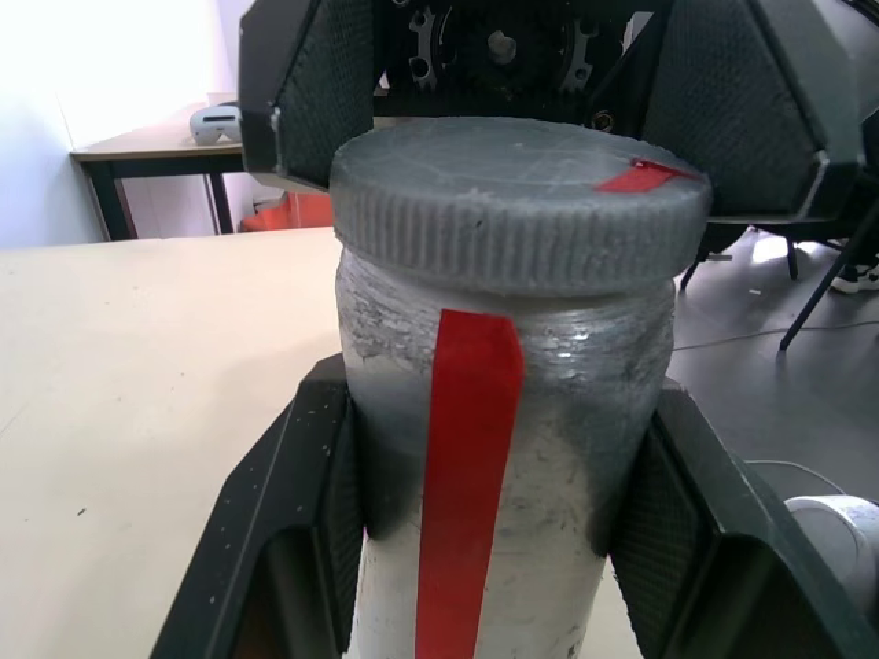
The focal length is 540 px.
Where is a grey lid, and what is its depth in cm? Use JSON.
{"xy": [469, 202], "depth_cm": 5.4}
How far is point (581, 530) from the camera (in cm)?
7.2
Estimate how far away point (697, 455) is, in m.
0.065
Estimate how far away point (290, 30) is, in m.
0.062
